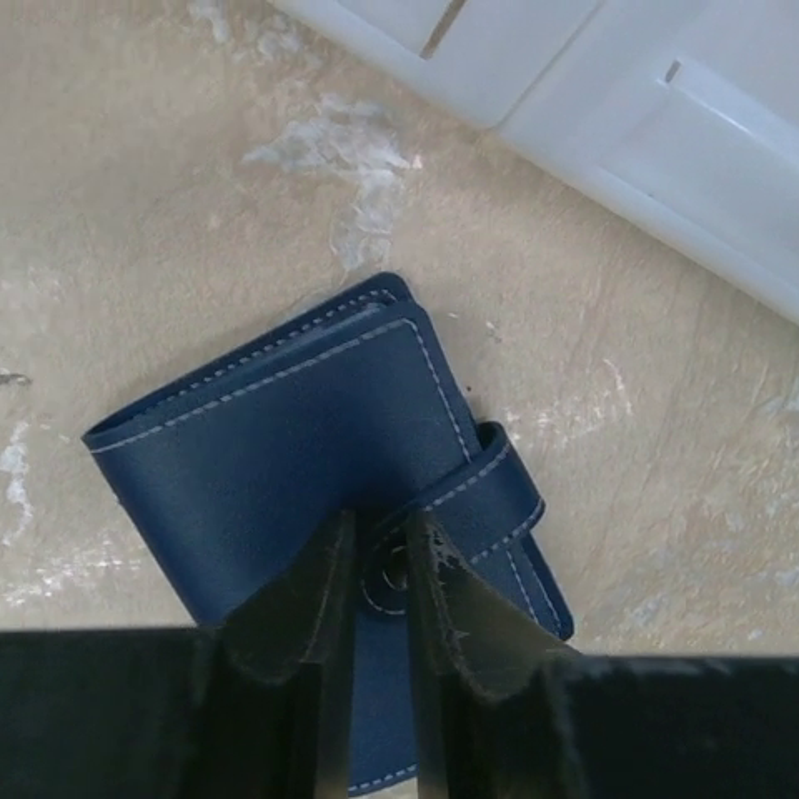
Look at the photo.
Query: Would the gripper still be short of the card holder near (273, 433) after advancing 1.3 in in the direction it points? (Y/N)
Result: N
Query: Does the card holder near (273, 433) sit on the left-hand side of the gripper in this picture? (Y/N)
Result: Y
